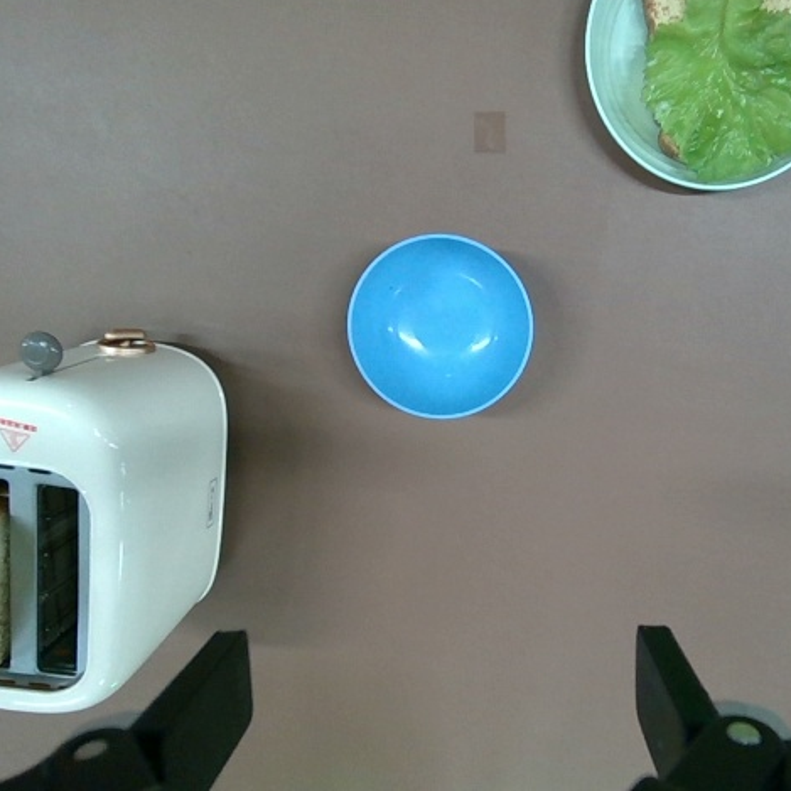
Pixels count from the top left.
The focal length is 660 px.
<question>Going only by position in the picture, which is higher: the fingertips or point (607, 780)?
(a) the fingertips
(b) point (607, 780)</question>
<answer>a</answer>
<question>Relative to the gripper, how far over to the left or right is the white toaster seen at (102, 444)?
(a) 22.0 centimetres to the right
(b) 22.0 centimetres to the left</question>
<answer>b</answer>
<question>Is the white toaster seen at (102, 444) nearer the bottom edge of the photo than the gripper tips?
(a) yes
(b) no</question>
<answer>b</answer>
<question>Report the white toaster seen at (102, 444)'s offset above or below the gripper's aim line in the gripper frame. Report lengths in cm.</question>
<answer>1.2 centimetres up.</answer>
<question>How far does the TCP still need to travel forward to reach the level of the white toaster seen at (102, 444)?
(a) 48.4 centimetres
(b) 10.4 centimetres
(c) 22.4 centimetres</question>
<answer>c</answer>
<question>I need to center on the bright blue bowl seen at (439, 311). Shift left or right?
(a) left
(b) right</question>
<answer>a</answer>
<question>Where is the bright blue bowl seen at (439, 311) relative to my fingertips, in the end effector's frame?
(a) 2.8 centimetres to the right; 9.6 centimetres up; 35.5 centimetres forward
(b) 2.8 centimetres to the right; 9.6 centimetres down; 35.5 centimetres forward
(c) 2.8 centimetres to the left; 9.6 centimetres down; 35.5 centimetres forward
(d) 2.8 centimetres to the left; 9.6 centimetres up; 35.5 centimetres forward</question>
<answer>d</answer>
